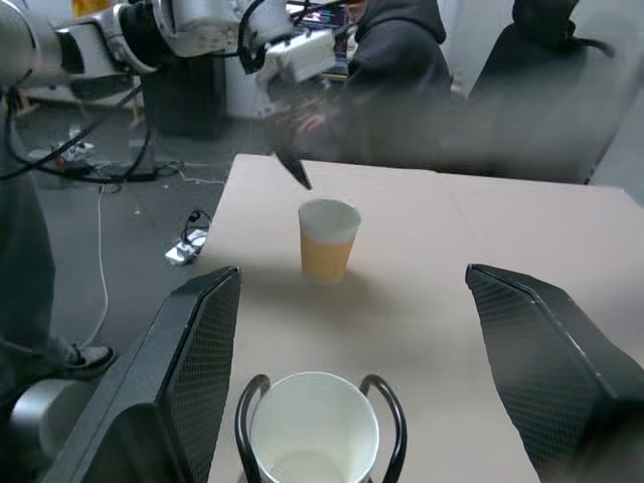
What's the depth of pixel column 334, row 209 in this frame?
Close to 471 mm.
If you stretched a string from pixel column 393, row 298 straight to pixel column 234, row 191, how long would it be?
Roughly 312 mm.
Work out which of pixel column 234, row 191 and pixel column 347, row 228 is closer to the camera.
Pixel column 347, row 228, it seems.
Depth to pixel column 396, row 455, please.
215 mm from the camera.
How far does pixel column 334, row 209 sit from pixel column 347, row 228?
The distance is about 30 mm.
